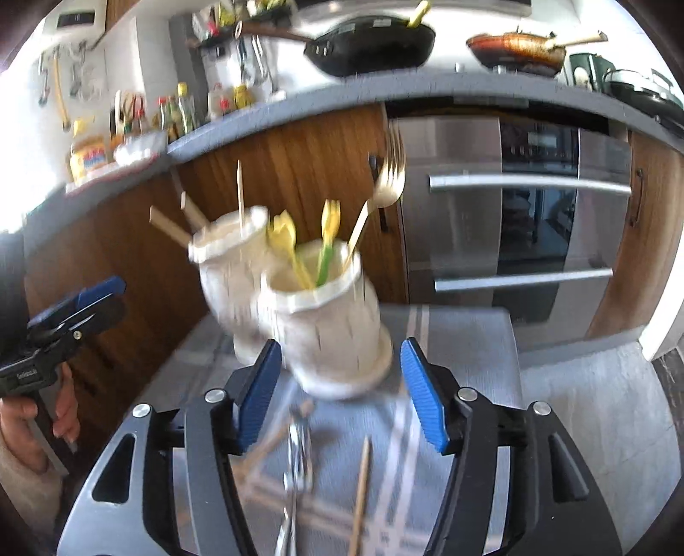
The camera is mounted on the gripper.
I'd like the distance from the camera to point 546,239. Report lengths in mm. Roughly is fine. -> roughly 424 millimetres
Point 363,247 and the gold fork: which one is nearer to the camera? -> the gold fork
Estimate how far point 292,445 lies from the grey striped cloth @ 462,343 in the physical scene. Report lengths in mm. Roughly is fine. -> roughly 193 millimetres
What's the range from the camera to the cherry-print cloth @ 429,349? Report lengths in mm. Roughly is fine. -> I don't see the cherry-print cloth anywhere in the frame.
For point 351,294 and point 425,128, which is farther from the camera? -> point 425,128
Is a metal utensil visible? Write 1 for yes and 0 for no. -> 1
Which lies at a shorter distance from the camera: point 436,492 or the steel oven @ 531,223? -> point 436,492
